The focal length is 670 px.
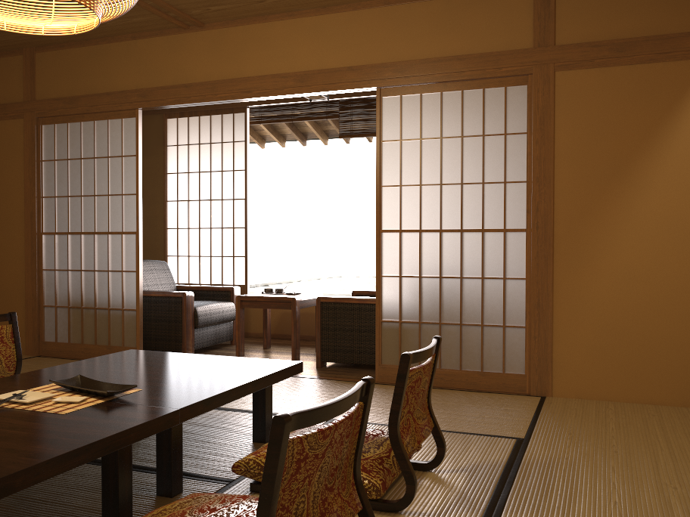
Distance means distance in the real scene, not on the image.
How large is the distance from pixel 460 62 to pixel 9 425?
10.6 ft

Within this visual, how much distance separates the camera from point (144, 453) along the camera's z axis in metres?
2.91

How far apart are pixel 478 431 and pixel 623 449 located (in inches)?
25.8

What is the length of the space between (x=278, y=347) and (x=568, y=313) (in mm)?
2788

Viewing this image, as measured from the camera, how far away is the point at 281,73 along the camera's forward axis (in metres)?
4.60

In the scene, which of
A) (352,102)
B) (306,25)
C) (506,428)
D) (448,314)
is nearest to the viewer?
(506,428)

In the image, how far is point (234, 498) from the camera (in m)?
1.97

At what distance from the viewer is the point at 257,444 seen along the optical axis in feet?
10.0

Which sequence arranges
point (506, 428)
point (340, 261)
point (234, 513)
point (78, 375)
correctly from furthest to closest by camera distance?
point (340, 261)
point (506, 428)
point (78, 375)
point (234, 513)

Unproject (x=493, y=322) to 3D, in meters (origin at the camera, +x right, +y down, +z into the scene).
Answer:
(1.60, 0.69, 7.21)

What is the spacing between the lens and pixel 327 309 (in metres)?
4.91

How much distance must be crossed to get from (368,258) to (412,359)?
1035cm

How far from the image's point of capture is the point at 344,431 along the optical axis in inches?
65.9

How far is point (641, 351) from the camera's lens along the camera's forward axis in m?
3.84

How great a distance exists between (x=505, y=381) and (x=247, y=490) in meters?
2.14

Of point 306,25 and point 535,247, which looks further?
point 306,25

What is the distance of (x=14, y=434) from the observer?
1.93 metres

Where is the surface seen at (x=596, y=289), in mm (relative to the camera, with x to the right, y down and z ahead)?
(1468, 183, 3918)

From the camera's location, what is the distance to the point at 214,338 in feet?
18.9

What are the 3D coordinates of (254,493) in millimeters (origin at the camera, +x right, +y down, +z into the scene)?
(-330, 858, 2446)

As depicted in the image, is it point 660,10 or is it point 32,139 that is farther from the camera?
point 32,139

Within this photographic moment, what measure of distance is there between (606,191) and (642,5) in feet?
3.48

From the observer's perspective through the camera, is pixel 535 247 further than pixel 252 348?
No
